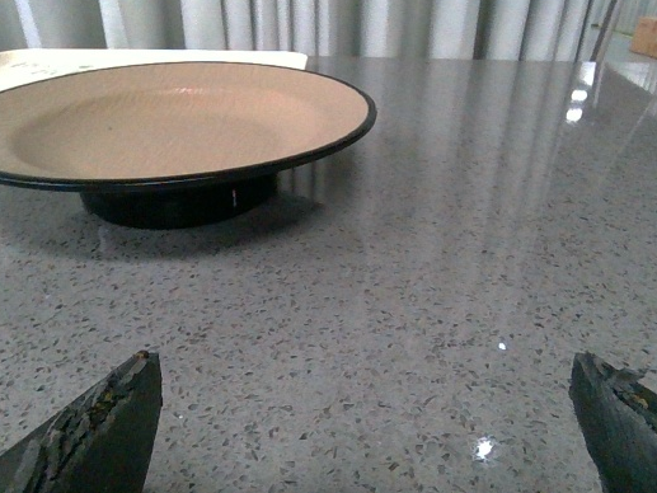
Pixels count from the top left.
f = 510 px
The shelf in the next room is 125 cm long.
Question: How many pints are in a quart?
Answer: Two pints

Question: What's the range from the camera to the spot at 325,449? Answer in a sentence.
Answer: Its depth is about 14.3 cm.

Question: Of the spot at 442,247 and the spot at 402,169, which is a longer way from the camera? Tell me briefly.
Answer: The spot at 402,169, I'd say.

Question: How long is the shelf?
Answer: The shelf is 125 cm long.

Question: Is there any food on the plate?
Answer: No, the plate is empty.

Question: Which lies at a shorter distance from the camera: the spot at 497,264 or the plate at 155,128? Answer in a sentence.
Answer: The spot at 497,264 is closer to the camera.

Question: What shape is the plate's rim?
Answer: Round

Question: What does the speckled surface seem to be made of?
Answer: Polished stone or terrazzo

